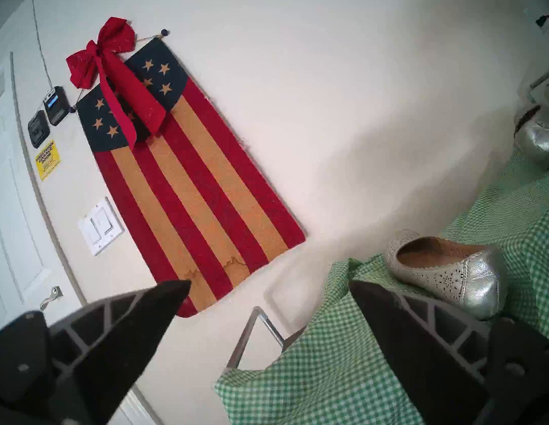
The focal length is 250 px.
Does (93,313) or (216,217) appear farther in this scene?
(216,217)

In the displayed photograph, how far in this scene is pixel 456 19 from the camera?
54.9 centimetres

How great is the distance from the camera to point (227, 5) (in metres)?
0.636

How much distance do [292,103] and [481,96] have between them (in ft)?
1.522

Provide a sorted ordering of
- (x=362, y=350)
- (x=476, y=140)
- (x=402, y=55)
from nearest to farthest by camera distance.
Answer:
(x=362, y=350) → (x=476, y=140) → (x=402, y=55)

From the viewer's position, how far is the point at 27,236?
2.085ft

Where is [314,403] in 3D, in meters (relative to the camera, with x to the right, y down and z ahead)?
(0.035, 0.161, 0.188)

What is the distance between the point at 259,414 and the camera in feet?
0.655

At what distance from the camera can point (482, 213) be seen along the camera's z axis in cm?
34.1

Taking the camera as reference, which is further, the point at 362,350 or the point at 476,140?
the point at 476,140

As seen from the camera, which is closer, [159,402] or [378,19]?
[159,402]

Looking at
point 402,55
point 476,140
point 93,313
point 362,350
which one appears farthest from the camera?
point 402,55

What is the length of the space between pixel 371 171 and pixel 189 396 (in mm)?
661

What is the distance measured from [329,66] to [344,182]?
289 millimetres

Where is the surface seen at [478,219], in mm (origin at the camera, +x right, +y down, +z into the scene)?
(304, 9, 336)

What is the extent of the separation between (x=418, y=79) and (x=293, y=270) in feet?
1.749

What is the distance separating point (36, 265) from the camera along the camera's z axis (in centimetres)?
62.3

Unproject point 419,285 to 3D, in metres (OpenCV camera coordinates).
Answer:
(0.174, 0.086, 0.281)

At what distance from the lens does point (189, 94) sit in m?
0.600

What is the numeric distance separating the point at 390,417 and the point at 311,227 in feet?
1.280

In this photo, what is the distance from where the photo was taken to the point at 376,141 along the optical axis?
0.537 m

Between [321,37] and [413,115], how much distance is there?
29.8cm

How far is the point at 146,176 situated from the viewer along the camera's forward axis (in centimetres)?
58.5
